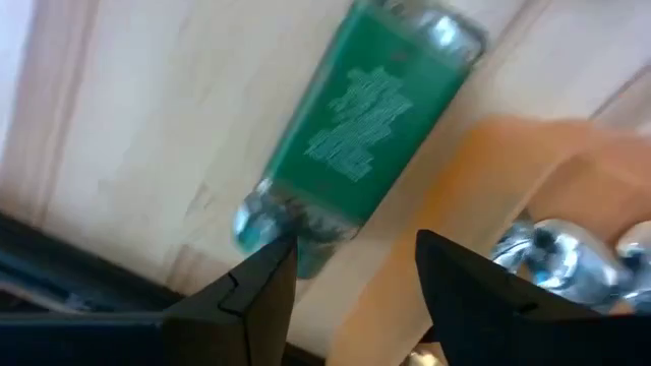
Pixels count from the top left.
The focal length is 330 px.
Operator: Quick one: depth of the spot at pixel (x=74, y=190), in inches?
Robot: 6.5 inches.
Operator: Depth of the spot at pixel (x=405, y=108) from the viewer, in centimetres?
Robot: 9.9 centimetres.
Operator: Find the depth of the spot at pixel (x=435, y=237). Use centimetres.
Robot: 9.8 centimetres.
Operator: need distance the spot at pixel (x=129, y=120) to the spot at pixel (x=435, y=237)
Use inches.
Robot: 5.5 inches.
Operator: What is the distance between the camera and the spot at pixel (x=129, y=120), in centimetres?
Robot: 14.8 centimetres.
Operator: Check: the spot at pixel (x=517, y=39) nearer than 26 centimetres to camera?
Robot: Yes.
